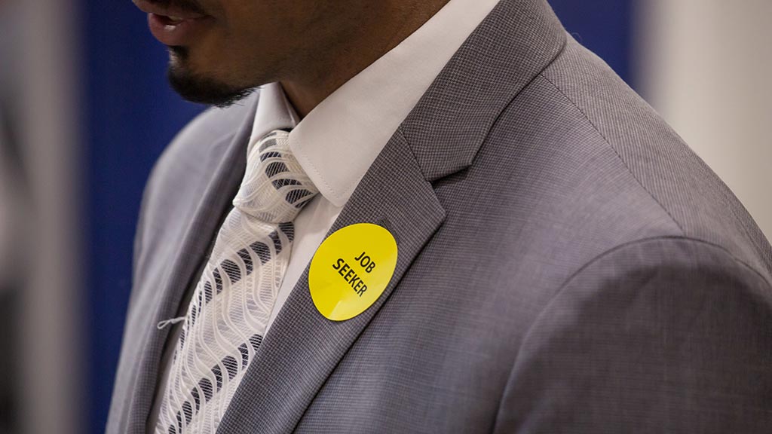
Would the yellow sticker badge go between two walls 3 cm apart? Reply YES or NO. -> NO
Estimate how far from the lens the necktie knot is. [cm] No need to be exact. Leave out the unit. -> 81
Looking at the necktie knot, how wide is it in cm? No need to be exact. Leave out the unit. -> 4
